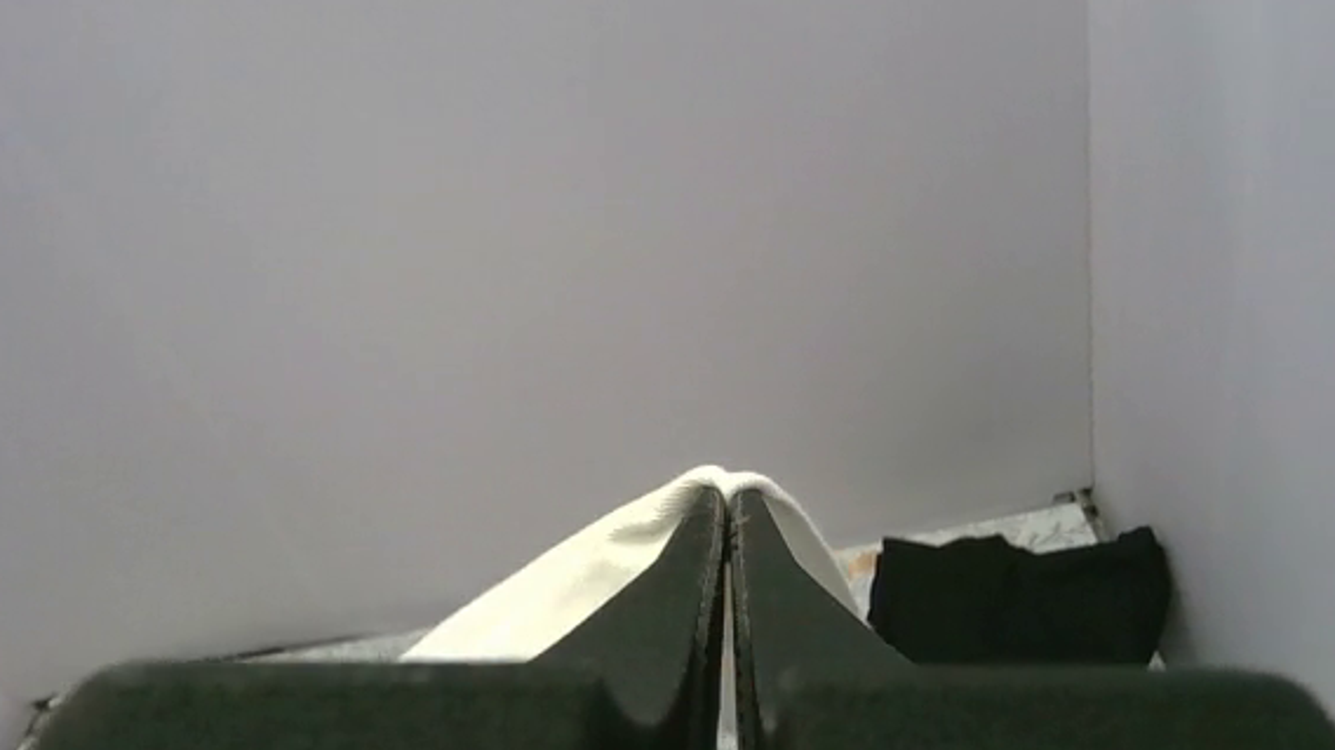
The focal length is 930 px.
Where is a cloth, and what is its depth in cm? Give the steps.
Pixel: (974, 598)
Edge pixels: (870, 597), (1169, 597)
Span in the image = 1169 - 870 = 299 px
Physical span ~ 24.7 cm
Depth = focal length * physical span / span in the image = 930 * 24.7 / 299 = 76.8 cm
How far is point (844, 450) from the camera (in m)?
0.893
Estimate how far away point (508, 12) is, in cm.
66.9
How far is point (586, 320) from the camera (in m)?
0.809
